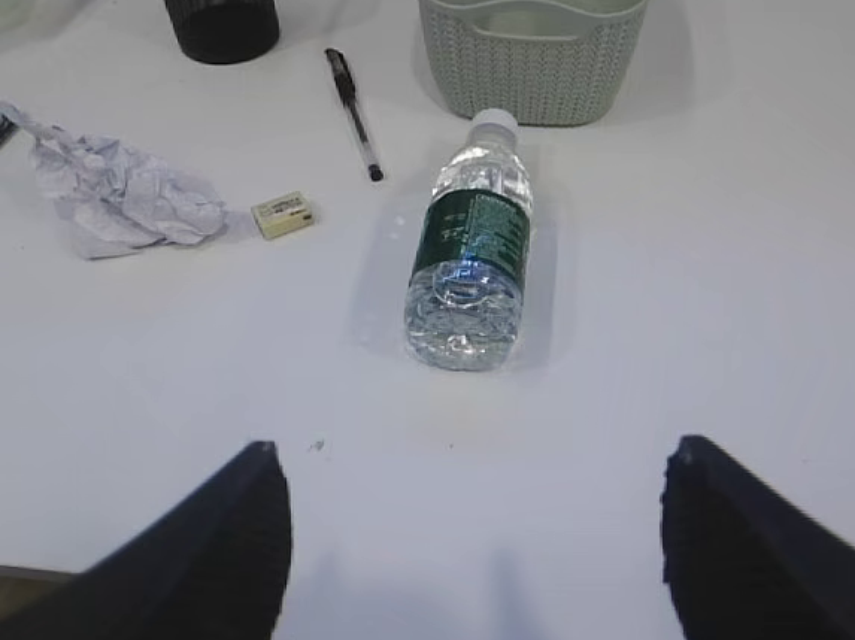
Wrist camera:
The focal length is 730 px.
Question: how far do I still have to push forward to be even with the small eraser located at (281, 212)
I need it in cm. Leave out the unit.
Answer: 33.8

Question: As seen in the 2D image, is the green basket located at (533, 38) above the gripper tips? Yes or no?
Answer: yes

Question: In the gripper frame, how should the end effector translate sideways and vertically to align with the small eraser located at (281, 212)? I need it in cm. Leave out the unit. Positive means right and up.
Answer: -11.2, -6.0

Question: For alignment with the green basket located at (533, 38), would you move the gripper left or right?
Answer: right

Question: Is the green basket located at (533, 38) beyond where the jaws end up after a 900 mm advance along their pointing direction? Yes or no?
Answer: no

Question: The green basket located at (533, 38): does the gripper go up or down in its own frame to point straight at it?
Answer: up

